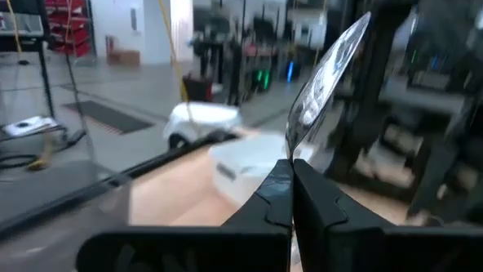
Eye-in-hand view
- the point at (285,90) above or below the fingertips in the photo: Above.
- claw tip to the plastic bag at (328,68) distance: 4.5 centimetres.
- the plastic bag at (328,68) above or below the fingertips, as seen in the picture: Above.
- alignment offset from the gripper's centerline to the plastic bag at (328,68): Right: 1.5 centimetres; up: 4.2 centimetres.
